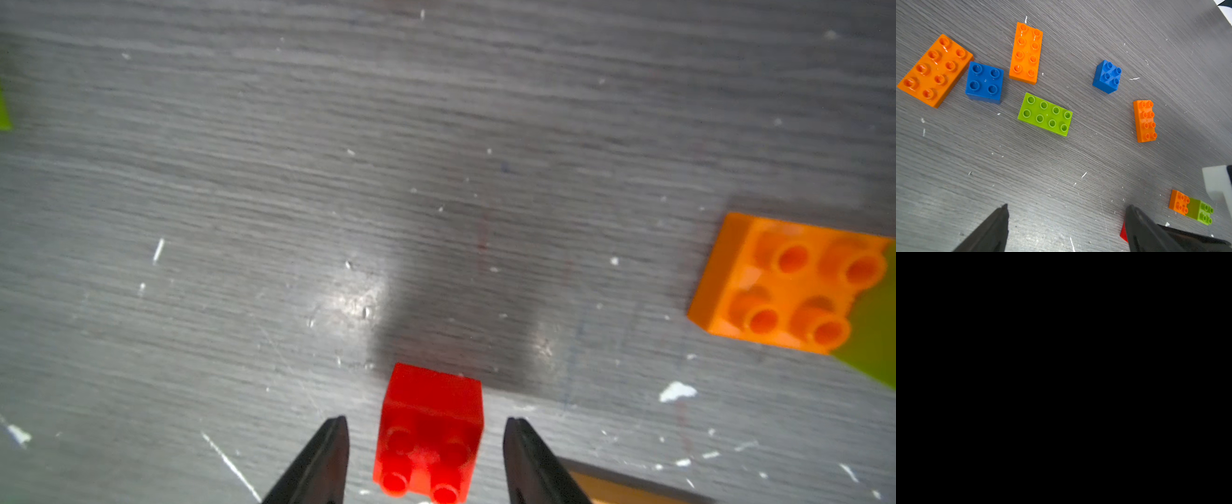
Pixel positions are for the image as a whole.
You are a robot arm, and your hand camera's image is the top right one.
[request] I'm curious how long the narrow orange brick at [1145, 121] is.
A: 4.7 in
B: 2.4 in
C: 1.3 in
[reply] B
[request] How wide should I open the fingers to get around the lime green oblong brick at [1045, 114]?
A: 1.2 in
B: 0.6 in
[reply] A
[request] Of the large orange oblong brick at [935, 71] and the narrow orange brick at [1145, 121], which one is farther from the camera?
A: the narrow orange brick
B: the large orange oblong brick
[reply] A
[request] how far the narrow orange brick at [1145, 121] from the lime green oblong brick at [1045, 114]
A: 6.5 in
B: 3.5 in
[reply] A
